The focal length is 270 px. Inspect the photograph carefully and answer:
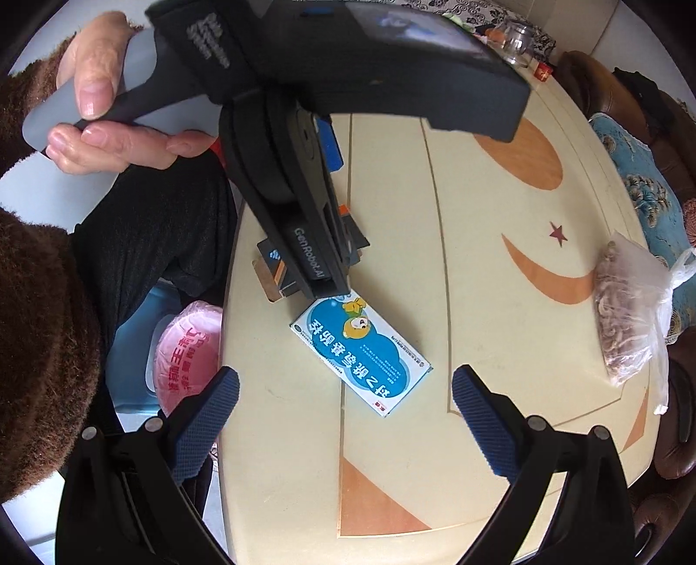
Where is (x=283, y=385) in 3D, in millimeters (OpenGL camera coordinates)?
(-55, -84, -227)

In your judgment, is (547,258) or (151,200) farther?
(151,200)

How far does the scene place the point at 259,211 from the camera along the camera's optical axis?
0.256 feet

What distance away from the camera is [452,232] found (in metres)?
0.268

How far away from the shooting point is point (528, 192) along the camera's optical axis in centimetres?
28.9

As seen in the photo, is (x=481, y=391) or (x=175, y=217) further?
(x=175, y=217)

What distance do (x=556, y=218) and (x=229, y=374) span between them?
41.6 centimetres

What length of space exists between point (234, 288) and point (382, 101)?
0.231m

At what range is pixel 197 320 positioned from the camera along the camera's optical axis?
46.2 centimetres

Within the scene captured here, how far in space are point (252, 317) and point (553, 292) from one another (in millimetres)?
342

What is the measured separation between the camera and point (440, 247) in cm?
26.3

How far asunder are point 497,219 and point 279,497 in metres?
0.386

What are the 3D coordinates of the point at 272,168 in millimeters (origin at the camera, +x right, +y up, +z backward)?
(-19, 33, -64)

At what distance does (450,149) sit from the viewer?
0.302 m

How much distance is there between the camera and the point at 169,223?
33.3cm

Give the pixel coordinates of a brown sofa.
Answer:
[609,87]

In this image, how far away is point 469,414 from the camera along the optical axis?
90 millimetres

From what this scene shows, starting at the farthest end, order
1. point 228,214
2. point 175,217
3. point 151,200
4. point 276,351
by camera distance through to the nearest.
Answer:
point 228,214, point 175,217, point 151,200, point 276,351
